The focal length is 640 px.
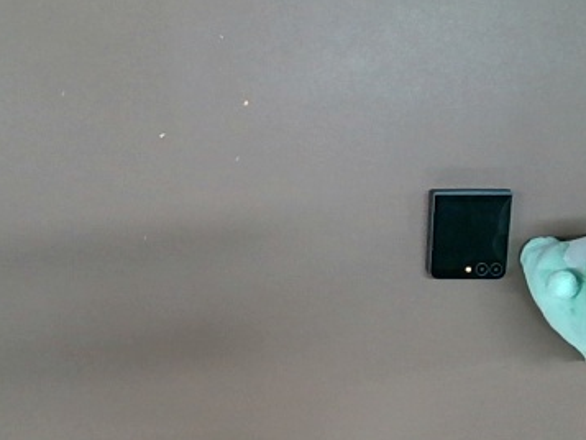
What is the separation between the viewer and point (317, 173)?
1.956 ft

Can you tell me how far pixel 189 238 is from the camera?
60.5cm

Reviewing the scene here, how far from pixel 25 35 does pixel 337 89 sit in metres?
0.287

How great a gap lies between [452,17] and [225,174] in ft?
0.797

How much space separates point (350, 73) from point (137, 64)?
7.58 inches

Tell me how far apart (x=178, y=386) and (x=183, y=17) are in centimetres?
35.1

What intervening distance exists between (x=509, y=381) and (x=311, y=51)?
369 millimetres

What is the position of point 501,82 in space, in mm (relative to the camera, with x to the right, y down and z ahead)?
(185, -121, 584)

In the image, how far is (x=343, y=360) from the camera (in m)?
0.621

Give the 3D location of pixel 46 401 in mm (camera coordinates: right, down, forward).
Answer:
(-254, 186, 629)

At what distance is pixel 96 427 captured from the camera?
0.632 m

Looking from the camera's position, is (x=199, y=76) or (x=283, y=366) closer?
(x=199, y=76)

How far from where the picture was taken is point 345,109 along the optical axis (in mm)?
588

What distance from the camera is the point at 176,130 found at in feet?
1.940

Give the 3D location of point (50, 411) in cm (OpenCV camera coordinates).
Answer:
(-25.1, 19.7, 63.0)

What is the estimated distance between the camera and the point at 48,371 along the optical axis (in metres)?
0.624

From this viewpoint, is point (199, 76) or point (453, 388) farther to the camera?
point (453, 388)

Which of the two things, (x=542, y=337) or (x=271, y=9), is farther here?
(x=542, y=337)

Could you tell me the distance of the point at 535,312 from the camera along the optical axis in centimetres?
61.2

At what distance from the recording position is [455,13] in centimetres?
57.5

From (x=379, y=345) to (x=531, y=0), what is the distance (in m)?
0.337
